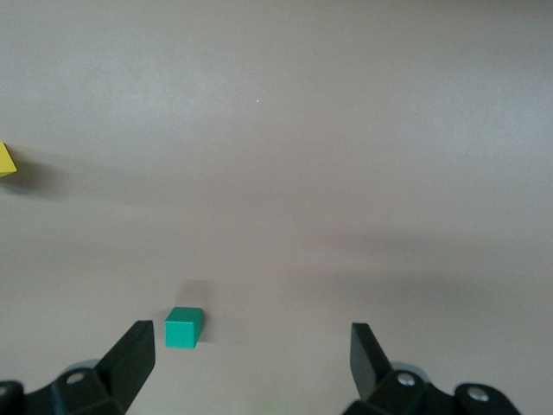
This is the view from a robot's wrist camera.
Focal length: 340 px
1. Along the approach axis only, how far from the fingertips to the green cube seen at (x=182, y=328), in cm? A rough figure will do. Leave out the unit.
37
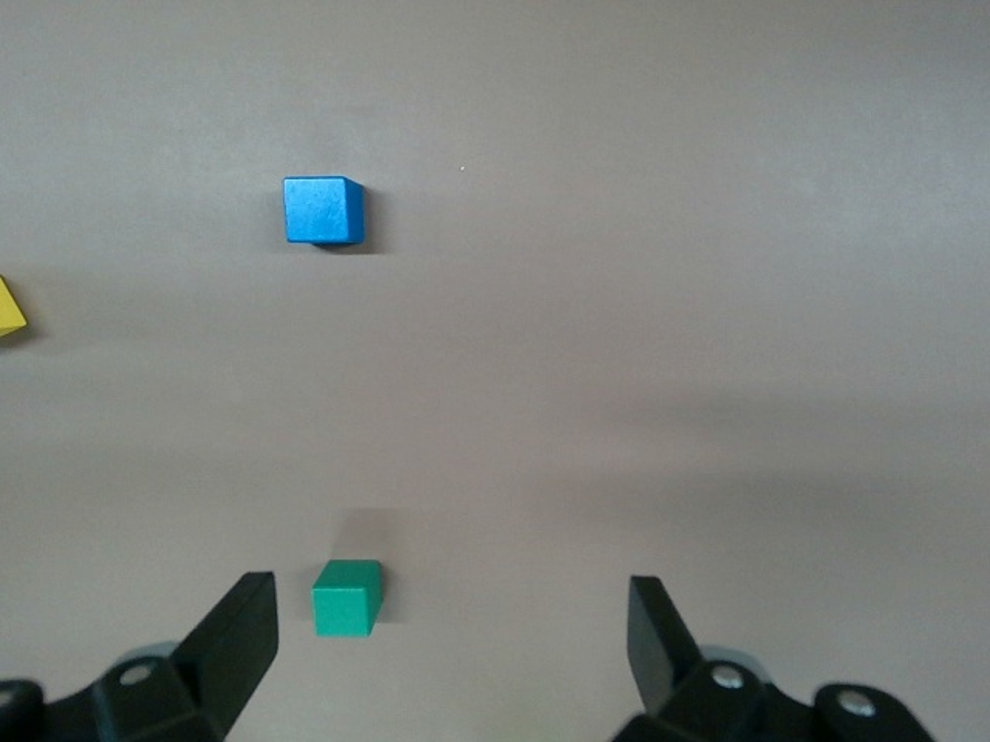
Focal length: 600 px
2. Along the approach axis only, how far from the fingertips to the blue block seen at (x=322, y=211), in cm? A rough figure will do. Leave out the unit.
31
